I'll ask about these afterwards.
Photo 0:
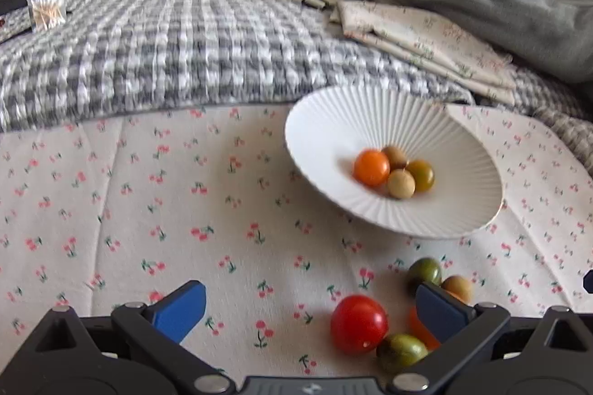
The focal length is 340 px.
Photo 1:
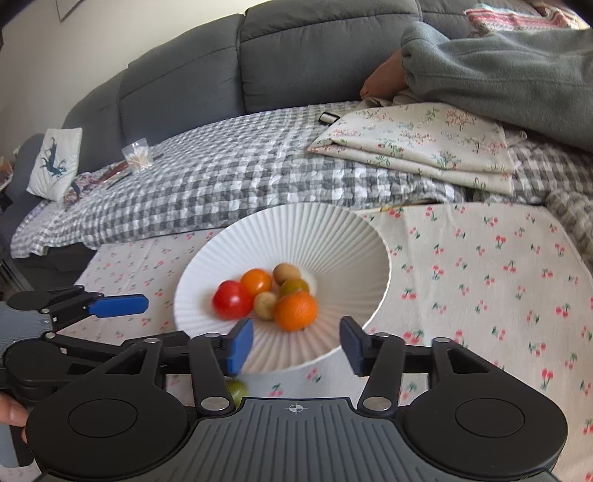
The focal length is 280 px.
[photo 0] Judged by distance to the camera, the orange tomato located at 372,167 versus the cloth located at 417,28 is closer.
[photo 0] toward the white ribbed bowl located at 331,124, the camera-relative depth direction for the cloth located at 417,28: closer
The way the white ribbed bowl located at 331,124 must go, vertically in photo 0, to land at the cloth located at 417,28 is up.
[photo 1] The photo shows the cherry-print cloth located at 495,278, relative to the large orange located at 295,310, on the right.
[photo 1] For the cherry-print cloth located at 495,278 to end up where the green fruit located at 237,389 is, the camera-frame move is 24.6 centimetres left, 8.5 centimetres down and 2.2 centimetres back.
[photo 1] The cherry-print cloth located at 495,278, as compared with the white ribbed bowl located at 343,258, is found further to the right in the image.
